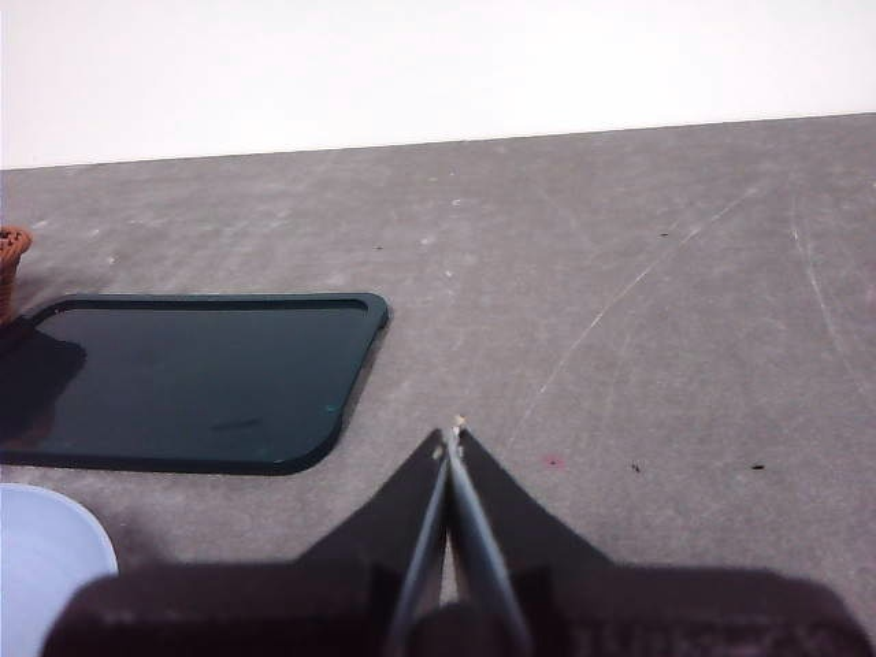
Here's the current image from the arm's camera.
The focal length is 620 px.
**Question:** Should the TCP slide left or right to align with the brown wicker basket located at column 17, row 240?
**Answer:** Left, I think.

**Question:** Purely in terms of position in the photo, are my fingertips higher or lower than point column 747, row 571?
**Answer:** The fingertips are higher in the photo.

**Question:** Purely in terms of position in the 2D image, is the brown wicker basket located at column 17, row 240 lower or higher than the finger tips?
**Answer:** The brown wicker basket located at column 17, row 240 is higher in the 2D image.

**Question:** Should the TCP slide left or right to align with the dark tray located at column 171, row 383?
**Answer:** Left, I think.

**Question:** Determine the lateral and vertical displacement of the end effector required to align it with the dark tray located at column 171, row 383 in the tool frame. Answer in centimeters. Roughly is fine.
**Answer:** It's 16 centimeters to the left and 9 centimeters down in the gripper's frame.

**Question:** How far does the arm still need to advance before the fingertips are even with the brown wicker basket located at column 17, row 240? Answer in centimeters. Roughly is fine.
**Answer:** That'd be 32 centimeters.

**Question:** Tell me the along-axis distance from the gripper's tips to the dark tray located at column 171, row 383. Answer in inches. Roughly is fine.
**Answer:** Around 9 inches to go.

